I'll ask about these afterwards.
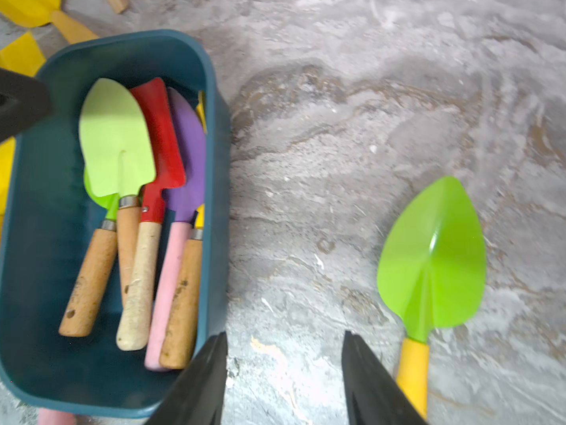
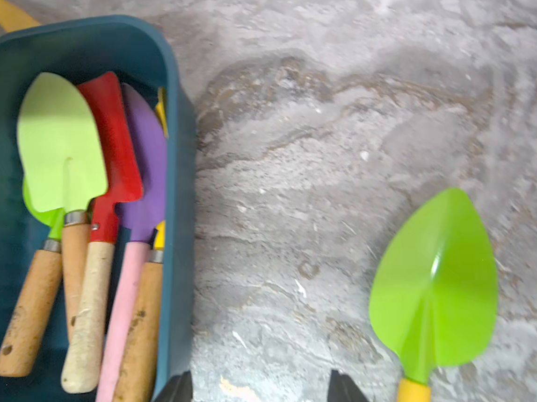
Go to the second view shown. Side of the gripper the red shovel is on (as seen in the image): left
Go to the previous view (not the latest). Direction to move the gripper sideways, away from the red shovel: right.
